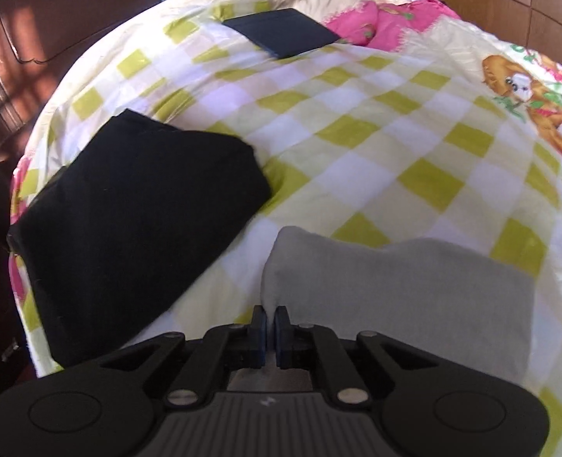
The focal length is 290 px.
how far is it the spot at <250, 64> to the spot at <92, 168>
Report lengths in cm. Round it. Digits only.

31

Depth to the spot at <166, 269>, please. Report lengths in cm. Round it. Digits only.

21

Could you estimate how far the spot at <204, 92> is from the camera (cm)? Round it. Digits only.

37

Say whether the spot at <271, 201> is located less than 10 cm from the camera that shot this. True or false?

False

